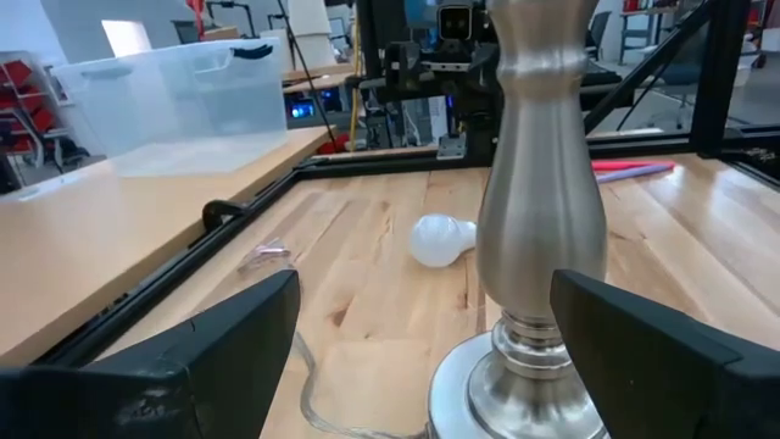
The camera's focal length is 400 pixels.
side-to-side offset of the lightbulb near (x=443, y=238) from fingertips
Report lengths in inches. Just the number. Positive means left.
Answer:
-1.6
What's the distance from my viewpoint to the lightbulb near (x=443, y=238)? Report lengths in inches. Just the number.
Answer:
16.3
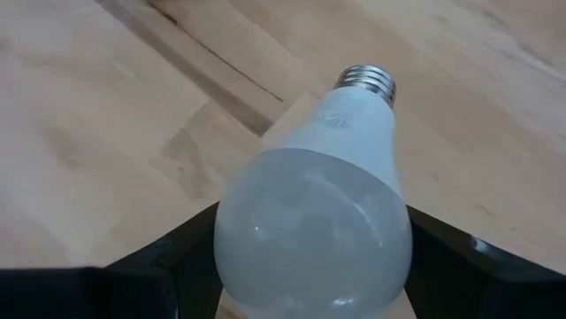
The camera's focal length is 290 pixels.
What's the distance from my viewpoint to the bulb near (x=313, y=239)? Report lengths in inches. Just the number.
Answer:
2.8
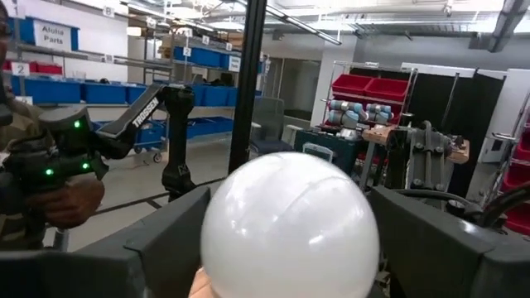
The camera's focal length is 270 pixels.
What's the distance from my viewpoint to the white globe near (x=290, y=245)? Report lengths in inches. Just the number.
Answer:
3.0
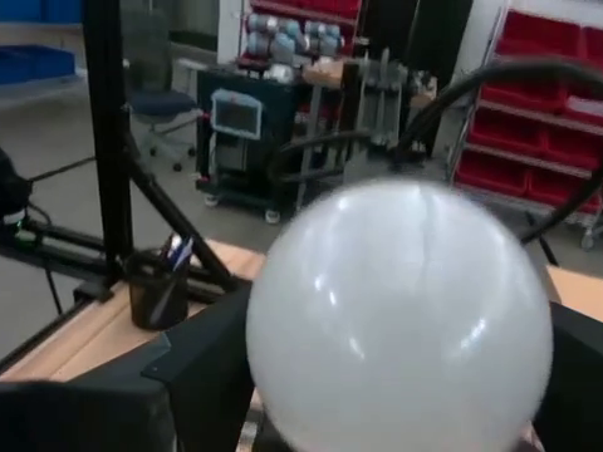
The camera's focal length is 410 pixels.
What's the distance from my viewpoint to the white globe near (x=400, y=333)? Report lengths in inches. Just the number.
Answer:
2.6
